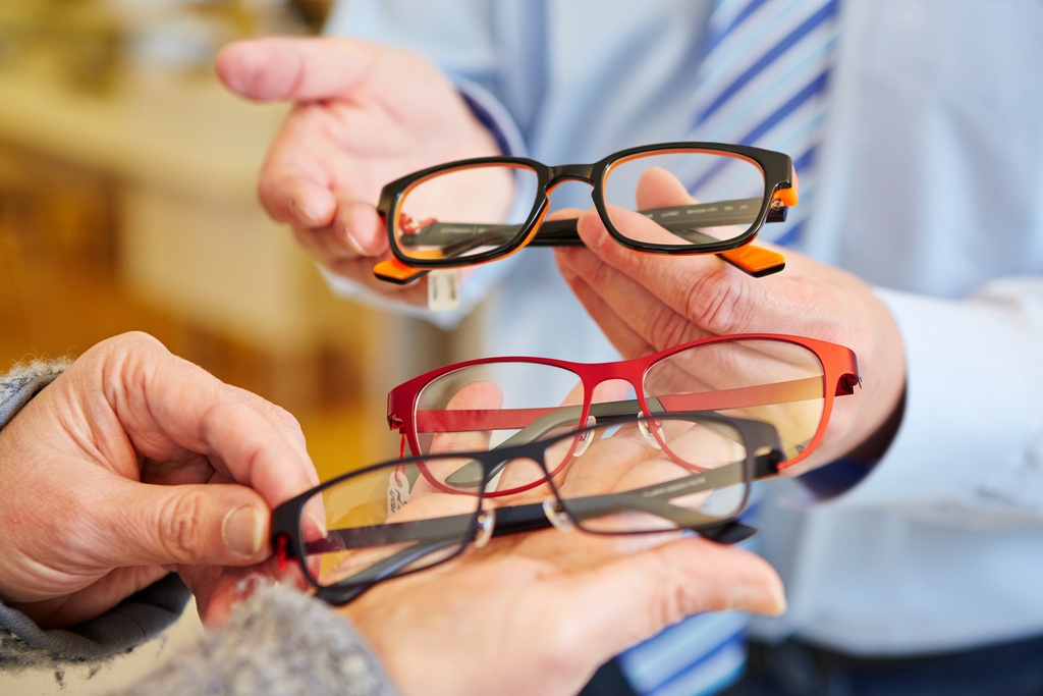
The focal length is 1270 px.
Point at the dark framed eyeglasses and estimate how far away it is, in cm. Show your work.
Position in the image: (538, 496)
Edges: (275, 538), (780, 450)
Size in the image = √((780 - 275)² + (538 - 450)²) = 513 px
Physical size ≈ 13.3 cm
Distance from the camera = focal length × physical size / size in the image = 1270 × 13.3 / 513 = 32.9 cm
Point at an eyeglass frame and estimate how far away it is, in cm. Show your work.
Position in the image: (532, 512)
Edges: (273, 545), (782, 458)
Size in the image = √((782 - 273)² + (545 - 458)²) = 516 px
Physical size ≈ 13.5 cm
Distance from the camera = focal length × physical size / size in the image = 1270 × 13.5 / 516 = 33.2 cm
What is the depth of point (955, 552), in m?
0.537
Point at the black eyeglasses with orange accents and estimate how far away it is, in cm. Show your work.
Position in the image: (620, 199)
Edges: (383, 217), (796, 192)
Size in the image = √((796 - 383)² + (217 - 192)²) = 414 px
Physical size ≈ 13.4 cm
Distance from the camera = focal length × physical size / size in the image = 1270 × 13.4 / 414 = 41.1 cm
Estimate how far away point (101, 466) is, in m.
0.337
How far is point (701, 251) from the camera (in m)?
0.369
